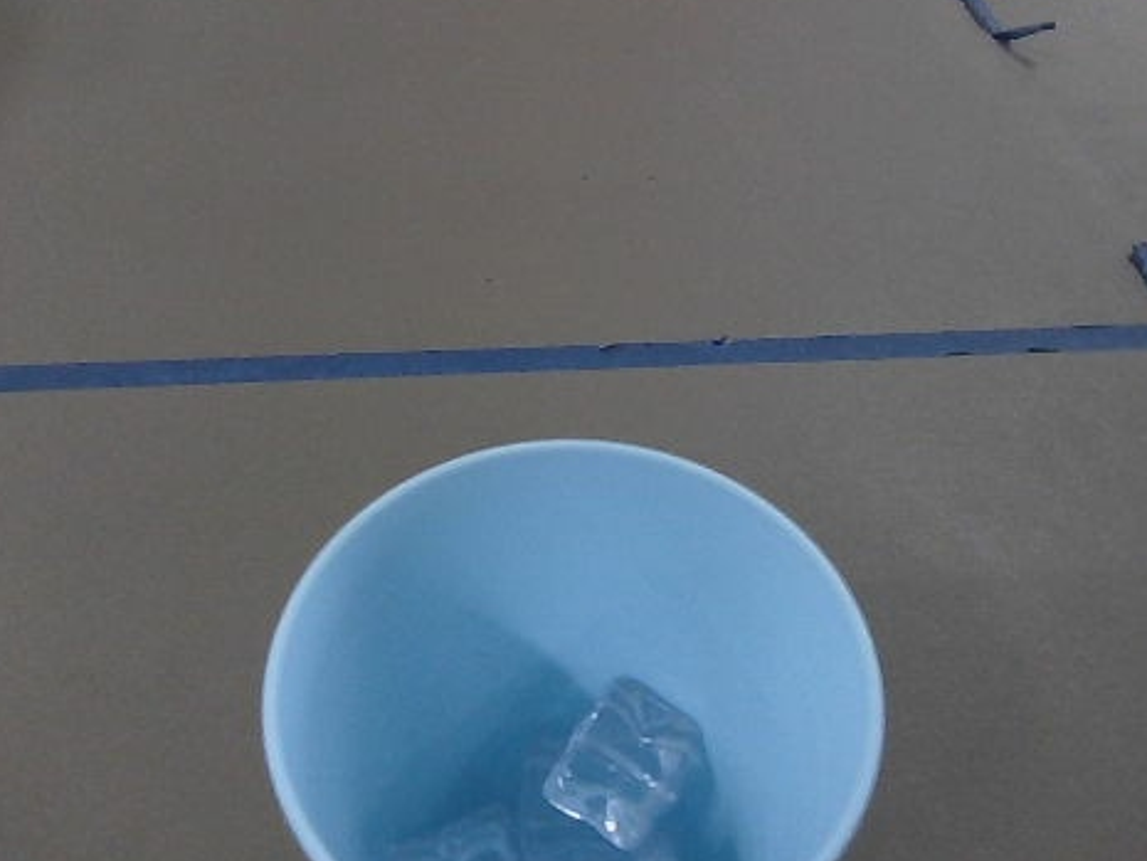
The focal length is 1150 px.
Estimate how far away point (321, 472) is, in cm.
27.6
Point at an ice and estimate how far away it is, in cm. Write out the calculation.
Position in the image: (632, 758)
Opposite edges: (582, 819), (674, 706)
Size in pixels = √((674 - 582)² + (819 - 706)²) = 146 px
Physical size ≈ 2.4 cm
Depth = focal length · physical size / size in pixels = 1150 · 2.4 / 146 = 18.9 cm
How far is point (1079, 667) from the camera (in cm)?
24.7
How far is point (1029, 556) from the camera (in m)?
0.267
